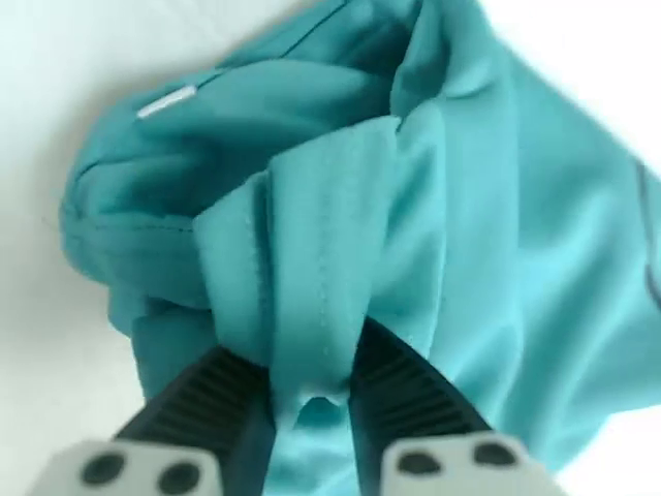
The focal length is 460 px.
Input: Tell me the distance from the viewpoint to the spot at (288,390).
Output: It's roughly 108 mm from the lens.
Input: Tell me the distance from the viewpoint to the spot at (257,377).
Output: It's roughly 102 mm from the lens.
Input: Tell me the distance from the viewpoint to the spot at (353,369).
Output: It's roughly 106 mm from the lens.
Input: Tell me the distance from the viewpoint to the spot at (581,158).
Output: It's roughly 143 mm from the lens.
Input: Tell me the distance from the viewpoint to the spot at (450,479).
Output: It's roughly 69 mm from the lens.
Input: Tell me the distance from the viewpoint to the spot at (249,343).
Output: It's roughly 107 mm from the lens.
